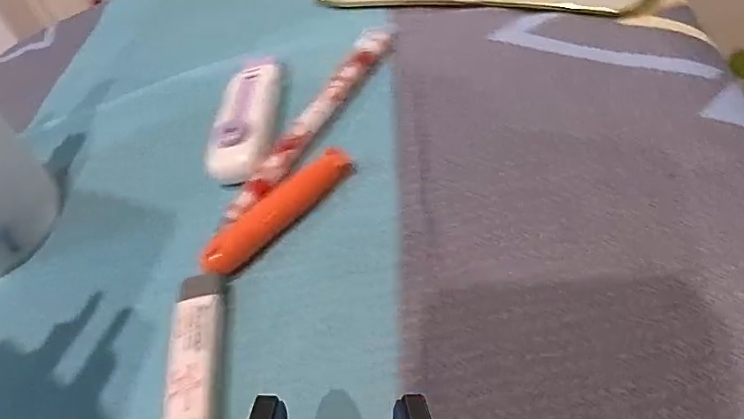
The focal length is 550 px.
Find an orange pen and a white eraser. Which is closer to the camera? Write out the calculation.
Orange pen: pixel (265, 222), depth ≈ 19.4 cm
White eraser: pixel (246, 122), depth ≈ 22.0 cm
Depths: 19.4 < 22.0
Closer: orange pen
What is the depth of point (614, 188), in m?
0.171
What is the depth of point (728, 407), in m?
0.120
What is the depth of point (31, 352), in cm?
20.5
